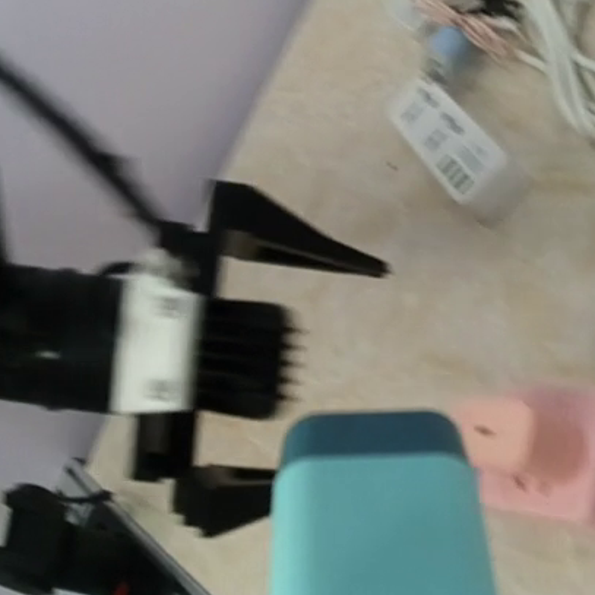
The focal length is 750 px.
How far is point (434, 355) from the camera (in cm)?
51.4
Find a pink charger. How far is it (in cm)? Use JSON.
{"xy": [573, 455], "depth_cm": 29.9}
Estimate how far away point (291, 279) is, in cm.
68.1
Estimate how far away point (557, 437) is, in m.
0.29
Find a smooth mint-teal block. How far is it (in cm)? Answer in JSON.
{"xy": [377, 521], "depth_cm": 8.6}
